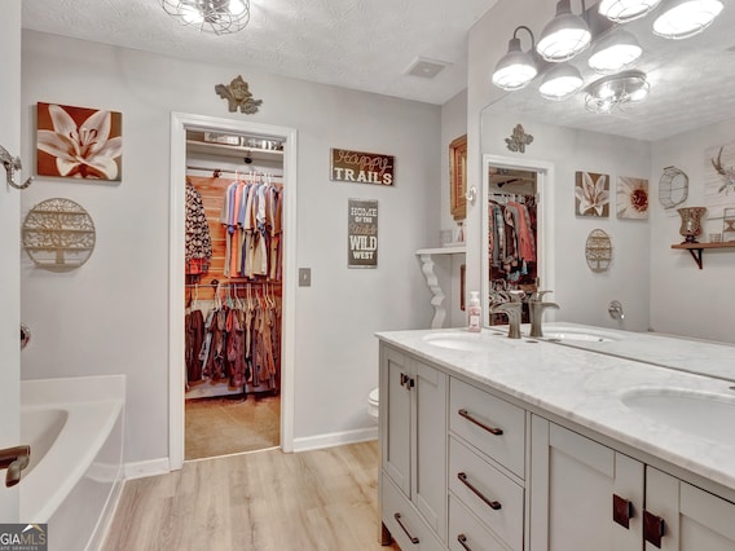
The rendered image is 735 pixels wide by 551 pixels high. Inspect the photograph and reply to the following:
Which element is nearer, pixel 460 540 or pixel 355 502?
pixel 460 540

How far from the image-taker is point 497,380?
1101mm

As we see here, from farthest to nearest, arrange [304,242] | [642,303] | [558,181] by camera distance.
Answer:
1. [304,242]
2. [558,181]
3. [642,303]

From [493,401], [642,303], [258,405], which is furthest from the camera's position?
[258,405]

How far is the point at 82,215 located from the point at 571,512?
8.67ft

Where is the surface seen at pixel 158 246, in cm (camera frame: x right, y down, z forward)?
(-125, -17, 246)

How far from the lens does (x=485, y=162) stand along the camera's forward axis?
7.11 ft

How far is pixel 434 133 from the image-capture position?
3105 mm

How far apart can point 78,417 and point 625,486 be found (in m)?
2.40

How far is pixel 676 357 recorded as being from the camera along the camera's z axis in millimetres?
1249

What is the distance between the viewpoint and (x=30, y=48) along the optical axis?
2.24m

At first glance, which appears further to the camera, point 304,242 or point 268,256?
point 268,256

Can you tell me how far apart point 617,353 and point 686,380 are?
0.33 meters

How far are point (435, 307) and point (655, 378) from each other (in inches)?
77.2

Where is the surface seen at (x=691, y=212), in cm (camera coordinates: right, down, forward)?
(99, -19, 121)

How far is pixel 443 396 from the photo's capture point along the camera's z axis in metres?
1.39

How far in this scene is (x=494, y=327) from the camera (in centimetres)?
217

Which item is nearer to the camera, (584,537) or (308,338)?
(584,537)

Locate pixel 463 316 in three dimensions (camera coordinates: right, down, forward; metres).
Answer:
(0.69, 0.29, 2.87)

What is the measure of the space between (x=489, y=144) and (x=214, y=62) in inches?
69.0

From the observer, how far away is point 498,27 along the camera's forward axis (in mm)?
2009

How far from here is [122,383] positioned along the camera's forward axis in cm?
239

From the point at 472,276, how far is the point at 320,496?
57.7 inches
